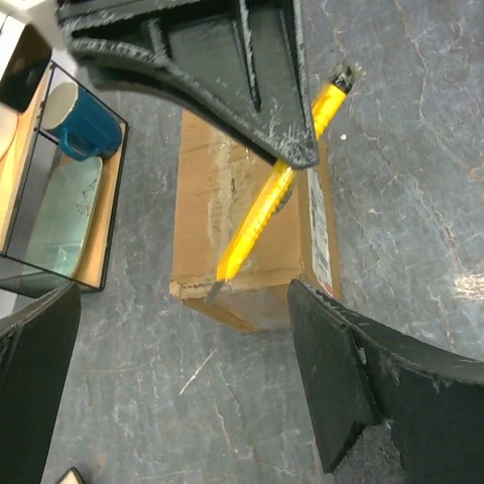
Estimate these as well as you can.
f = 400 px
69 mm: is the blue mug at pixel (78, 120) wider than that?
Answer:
Yep.
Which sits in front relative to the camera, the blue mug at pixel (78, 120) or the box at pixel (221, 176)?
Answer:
The box.
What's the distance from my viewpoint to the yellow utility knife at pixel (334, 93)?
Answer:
186 mm.
